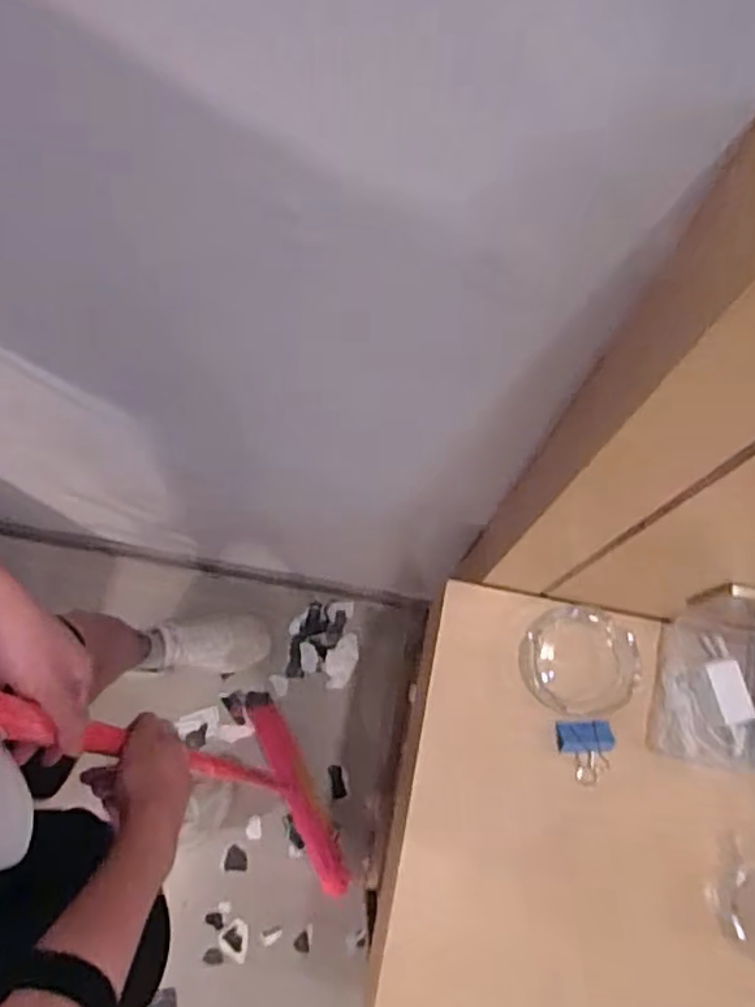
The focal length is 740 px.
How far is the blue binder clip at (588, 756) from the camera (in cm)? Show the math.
Edge pixels: (585, 720), (586, 784)
True size ≈ 6.1 cm
Apparent size = sqrt((586 - 585)^2 + (784 - 720)^2) = 64 px
Distance from the camera = focal length * true size / apparent size = 740 * 6.1 / 64 = 70.5 cm
